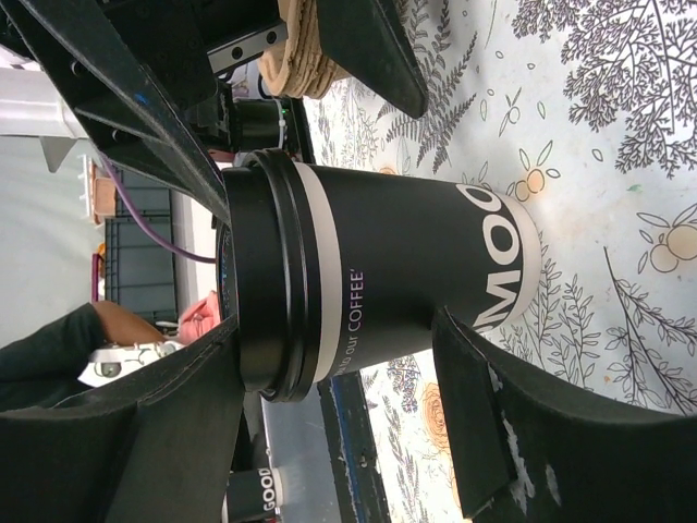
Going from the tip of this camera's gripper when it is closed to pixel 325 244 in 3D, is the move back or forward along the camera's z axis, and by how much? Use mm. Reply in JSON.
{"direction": "back", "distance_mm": 23}

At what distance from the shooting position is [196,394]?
0.091m

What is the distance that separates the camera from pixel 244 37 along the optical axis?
20.3 centimetres

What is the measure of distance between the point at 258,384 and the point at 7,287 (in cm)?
285.6

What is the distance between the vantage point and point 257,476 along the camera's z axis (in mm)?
730

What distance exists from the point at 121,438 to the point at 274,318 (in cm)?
6.2

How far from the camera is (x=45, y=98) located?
0.388m

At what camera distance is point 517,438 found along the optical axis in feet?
0.247

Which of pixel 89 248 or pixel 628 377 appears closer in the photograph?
pixel 628 377

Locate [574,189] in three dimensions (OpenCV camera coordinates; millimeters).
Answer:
(83, -28, 156)

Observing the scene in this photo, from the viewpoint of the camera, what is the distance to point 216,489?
104mm

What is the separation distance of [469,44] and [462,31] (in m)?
0.010

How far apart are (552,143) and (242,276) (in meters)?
0.128

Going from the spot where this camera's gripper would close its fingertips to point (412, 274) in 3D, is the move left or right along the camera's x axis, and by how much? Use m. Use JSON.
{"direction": "right", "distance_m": 0.022}

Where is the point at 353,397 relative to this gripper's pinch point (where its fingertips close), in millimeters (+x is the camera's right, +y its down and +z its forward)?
(5, 99, 236)

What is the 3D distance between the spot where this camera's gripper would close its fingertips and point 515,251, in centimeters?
7.2

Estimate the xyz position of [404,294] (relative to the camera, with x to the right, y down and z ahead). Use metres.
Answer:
(0.018, 0.009, 0.139)

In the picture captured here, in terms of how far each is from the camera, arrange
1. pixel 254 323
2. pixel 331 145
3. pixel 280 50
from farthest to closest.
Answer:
pixel 331 145, pixel 280 50, pixel 254 323

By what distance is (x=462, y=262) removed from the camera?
5.92 inches

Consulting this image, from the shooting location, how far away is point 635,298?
0.138 metres

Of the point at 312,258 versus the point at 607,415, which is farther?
the point at 312,258

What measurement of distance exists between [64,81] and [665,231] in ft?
0.680

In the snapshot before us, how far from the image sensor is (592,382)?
15.4 centimetres

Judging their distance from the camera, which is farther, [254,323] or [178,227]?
[178,227]

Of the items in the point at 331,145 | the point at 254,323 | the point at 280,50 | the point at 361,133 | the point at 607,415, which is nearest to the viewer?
the point at 607,415

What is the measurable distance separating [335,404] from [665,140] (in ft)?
1.181

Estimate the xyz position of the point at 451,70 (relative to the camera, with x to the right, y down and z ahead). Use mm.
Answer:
(53, -101, 220)
